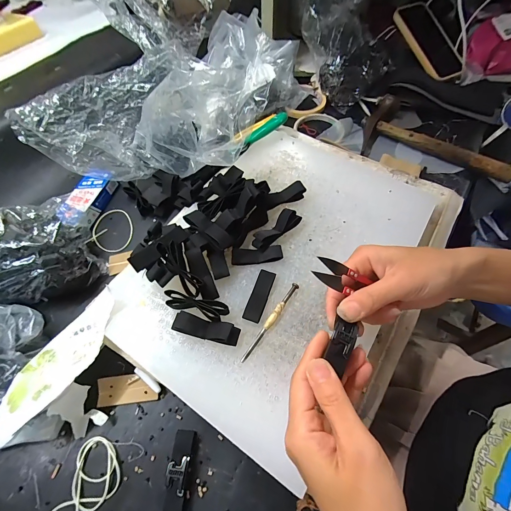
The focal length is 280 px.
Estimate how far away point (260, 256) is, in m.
0.308
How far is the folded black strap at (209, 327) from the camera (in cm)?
26.9
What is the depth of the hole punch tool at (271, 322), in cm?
27.8
